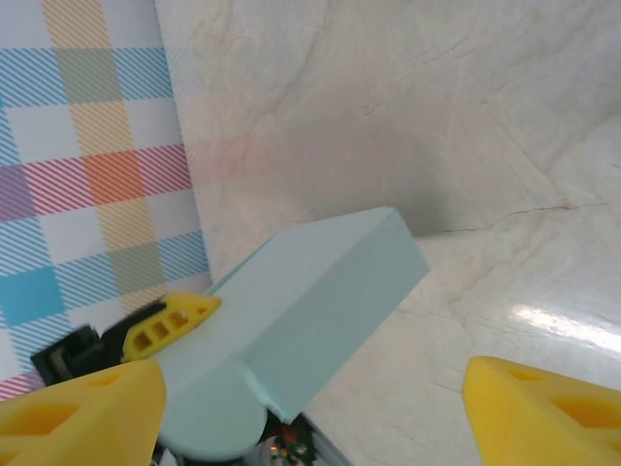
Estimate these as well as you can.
From the point at (35,74), how far is the box @ (321,291)? Reply in plain English. The distance is about 0.686 m.
From the counter @ (388,116), how far is the point at (212,72)? Reply in plain English. The distance is about 0.317 m.
From the point at (377,137), how far is the point at (382,211)? Reply in plain English. The distance is about 0.070 m.
From the point at (166,54), how far is the point at (451,436)? Reply in plain English. The distance is about 0.660 m.
Can you tell me whether the box @ (321,291) or the counter @ (388,116) is closer to the camera? Reply in plain English. That's the box.
